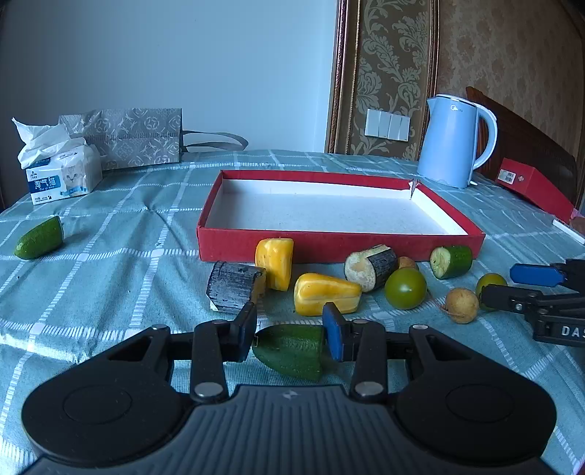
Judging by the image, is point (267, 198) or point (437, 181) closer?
point (267, 198)

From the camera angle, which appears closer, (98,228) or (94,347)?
(94,347)

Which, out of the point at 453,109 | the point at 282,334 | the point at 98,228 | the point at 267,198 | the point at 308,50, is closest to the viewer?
the point at 282,334

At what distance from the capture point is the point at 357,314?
0.196m

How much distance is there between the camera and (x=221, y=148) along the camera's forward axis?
0.648m

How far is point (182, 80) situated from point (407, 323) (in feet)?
2.651

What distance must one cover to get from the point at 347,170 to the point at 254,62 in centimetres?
44.3

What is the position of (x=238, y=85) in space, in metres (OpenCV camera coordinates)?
(-0.148, -0.461, 0.694)

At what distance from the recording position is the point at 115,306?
0.174 meters

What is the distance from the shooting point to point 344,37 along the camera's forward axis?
2.059 feet

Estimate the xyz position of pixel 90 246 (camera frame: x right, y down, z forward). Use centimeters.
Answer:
(-21.5, 0.3, 23.9)

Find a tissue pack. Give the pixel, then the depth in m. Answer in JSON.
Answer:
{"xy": [62, 175], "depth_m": 0.326}

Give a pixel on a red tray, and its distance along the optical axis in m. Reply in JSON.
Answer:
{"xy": [340, 248], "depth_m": 0.240}

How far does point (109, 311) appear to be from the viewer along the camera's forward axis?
169mm

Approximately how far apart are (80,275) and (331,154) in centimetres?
66.3

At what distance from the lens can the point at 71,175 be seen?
0.336 meters

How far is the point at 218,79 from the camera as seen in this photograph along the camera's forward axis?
0.672 m

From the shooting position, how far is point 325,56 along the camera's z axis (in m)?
0.682

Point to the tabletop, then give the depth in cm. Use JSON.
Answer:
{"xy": [110, 278], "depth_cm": 20.0}

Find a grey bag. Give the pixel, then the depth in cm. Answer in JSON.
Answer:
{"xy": [128, 135], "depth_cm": 45.9}

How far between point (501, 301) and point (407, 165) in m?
0.653

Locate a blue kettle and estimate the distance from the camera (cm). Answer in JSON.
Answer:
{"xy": [452, 142], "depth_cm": 56.0}
